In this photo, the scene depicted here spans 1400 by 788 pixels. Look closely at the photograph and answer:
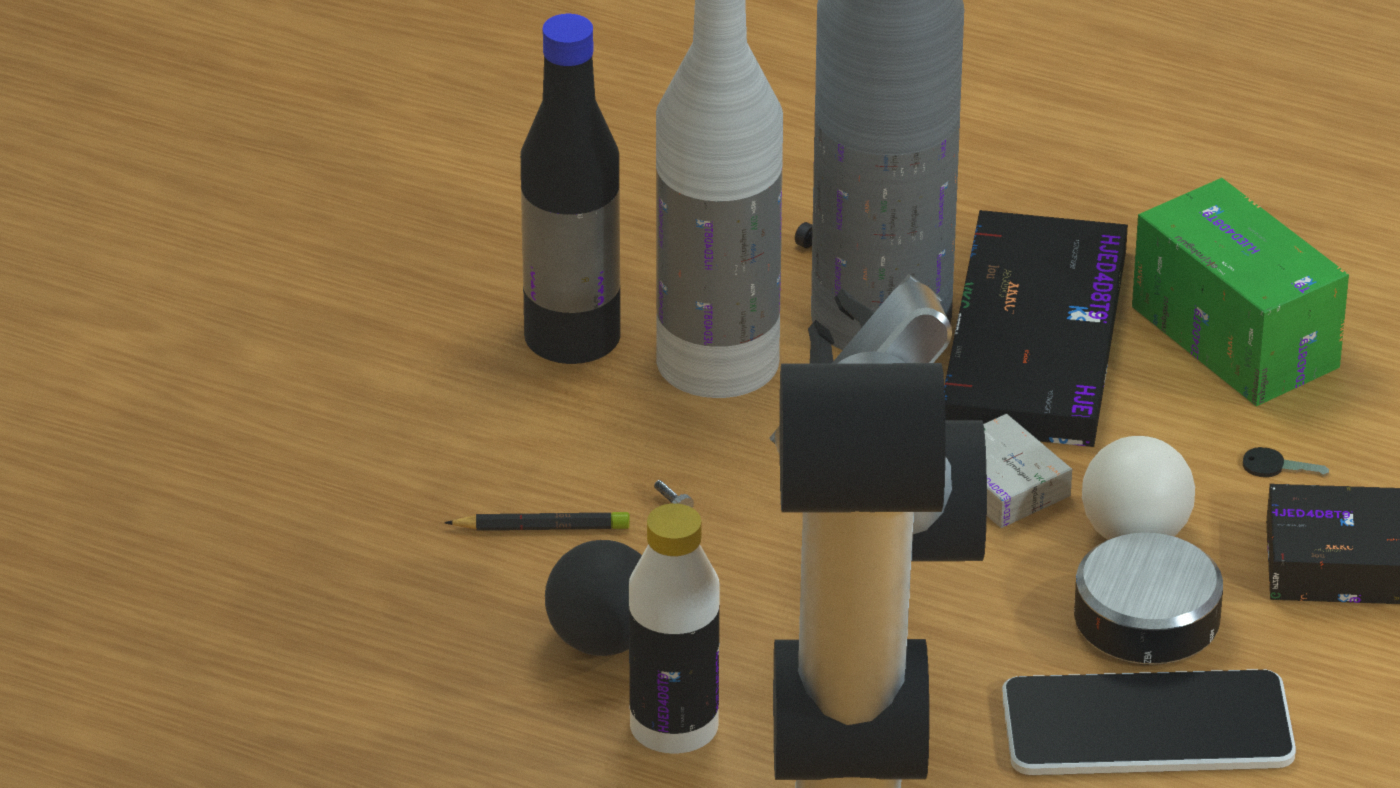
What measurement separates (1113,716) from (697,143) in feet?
1.39

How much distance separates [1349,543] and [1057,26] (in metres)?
0.59

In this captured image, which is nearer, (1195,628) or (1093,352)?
(1195,628)

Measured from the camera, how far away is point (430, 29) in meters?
3.61

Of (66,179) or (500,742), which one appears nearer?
(500,742)

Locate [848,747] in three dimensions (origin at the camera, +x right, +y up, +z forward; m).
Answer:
(0.079, -0.187, 2.855)

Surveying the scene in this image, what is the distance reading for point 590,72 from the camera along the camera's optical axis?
10.554 feet

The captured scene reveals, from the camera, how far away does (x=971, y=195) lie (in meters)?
3.46

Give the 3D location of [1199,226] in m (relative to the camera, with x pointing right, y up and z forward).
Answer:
(0.307, 0.103, 3.315)

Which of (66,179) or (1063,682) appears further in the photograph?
(66,179)

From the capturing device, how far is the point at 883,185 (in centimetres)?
324.8

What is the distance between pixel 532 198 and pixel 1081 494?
1.234 ft

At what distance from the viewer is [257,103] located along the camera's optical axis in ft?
11.61

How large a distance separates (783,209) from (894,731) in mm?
671

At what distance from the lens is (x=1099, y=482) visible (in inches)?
124.27

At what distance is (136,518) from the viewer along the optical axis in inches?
126.34

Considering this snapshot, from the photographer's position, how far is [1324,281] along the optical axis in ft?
10.73

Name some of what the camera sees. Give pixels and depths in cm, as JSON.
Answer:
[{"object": "ball", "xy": [592, 596], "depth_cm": 307.0}]
